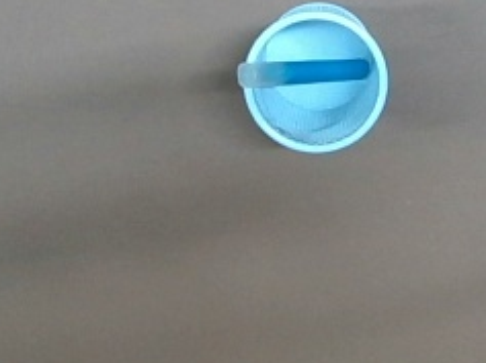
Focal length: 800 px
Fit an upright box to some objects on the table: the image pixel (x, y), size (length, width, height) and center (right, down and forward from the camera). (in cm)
light blue cup: [318, 117]; [9.0, 8.6, 9.5]; [4.9, -7.3, 53.7] cm

